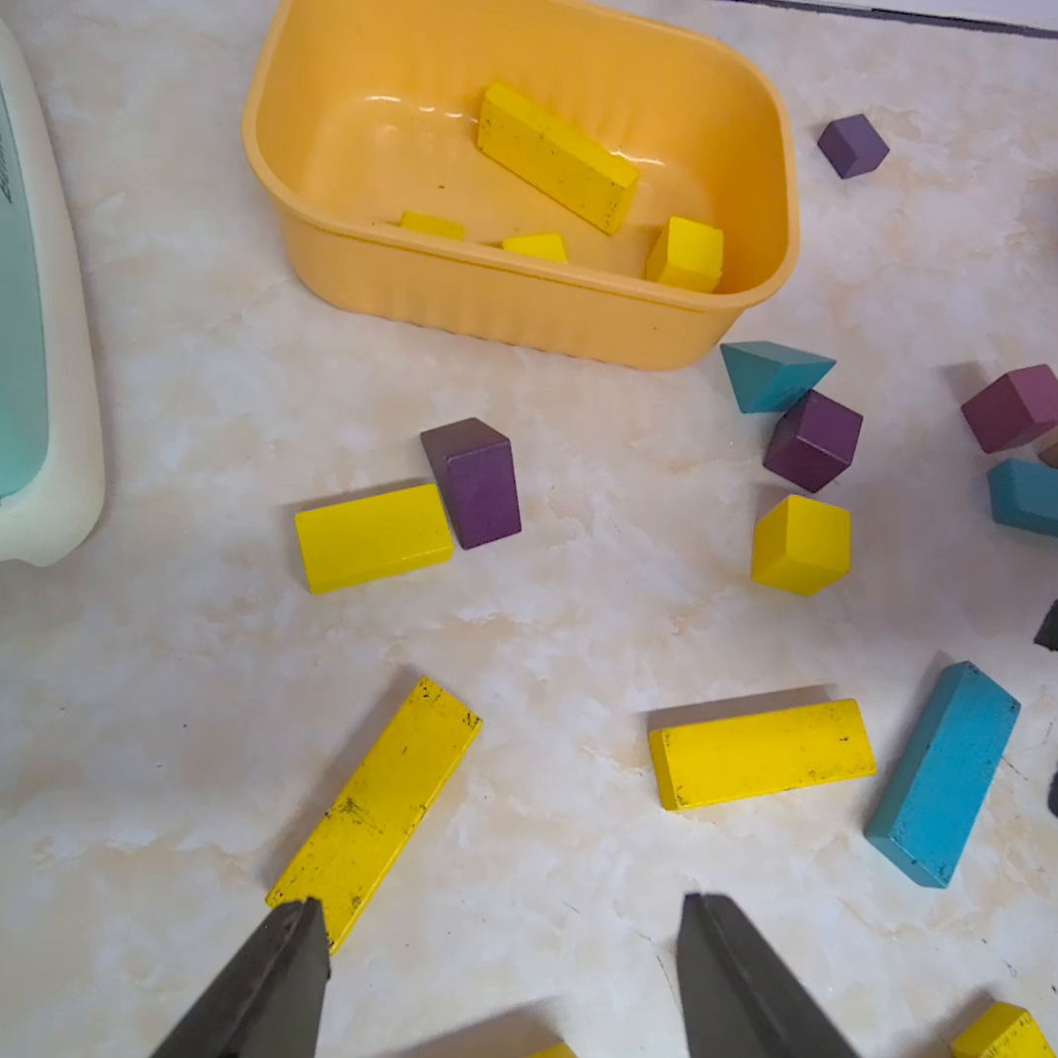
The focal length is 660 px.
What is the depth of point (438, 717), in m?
0.251
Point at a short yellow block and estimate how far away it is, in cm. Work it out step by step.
Position in the image: (525, 137)
Endpoints: (480, 109), (630, 206)
Apparent size = √((630 − 480)² + (206 − 109)²) = 179 px
Real size ≈ 9.3 cm
Depth = focal length × real size ÷ apparent size = 660 × 9.3 ÷ 179 = 34.3 cm
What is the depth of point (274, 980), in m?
0.076
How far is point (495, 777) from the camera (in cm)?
26.1
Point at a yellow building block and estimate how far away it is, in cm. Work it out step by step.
Position in the image: (354, 846)
Endpoints: (342, 790), (411, 836)
Apparent size = √((411 − 342)² + (836 − 790)²) = 83 px
Real size ≈ 2.9 cm
Depth = focal length × real size ÷ apparent size = 660 × 2.9 ÷ 83 = 23.1 cm
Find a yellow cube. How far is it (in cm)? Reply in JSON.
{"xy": [800, 543], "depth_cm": 28.6}
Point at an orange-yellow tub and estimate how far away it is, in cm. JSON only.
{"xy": [374, 76], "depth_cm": 35.3}
